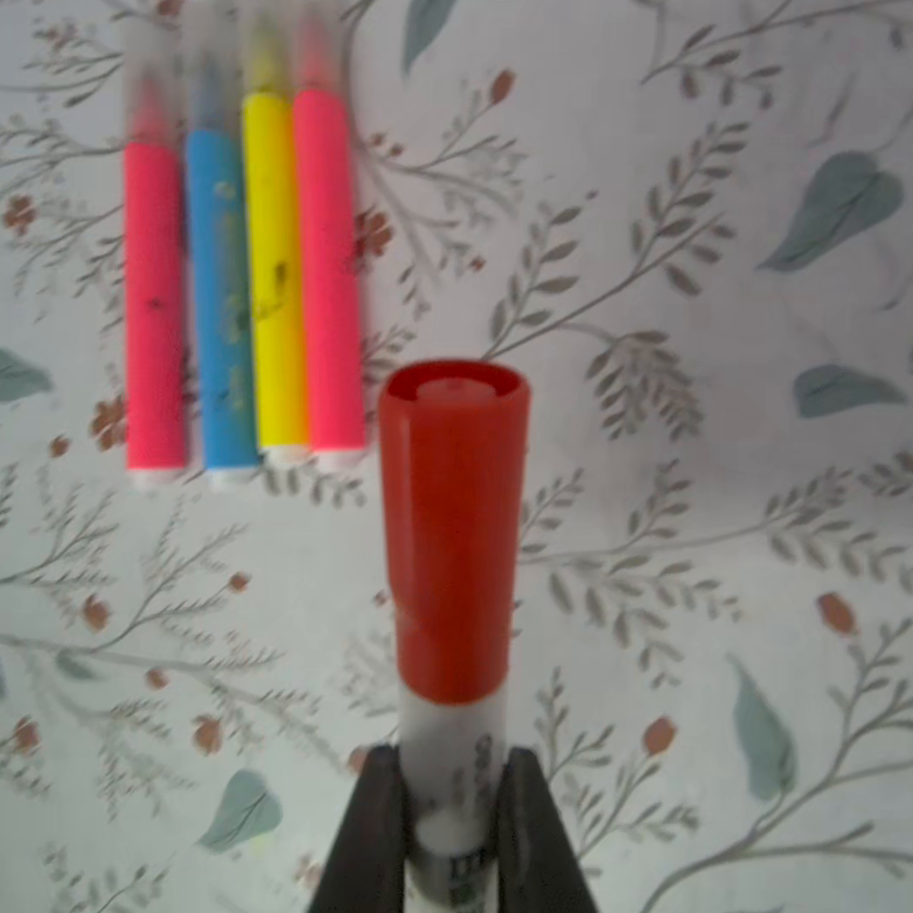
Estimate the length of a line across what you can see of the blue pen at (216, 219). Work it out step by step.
Real size ≈ 14.4 cm
Edges: (205, 0), (231, 483)
Size in pixels = sqrt((231 - 205)^2 + (483 - 0)^2) = 484 px
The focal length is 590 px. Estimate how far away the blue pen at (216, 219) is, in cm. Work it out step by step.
Depth = focal length * real size / size in pixels = 590 * 14.4 / 484 = 17.6 cm
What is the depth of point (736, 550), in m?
0.142
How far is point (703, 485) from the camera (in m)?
0.144
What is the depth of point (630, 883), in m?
0.149
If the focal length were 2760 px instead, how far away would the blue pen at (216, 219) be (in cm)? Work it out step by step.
Depth = focal length * real size / size in pixels = 2760 * 14.4 / 484 = 82.1 cm
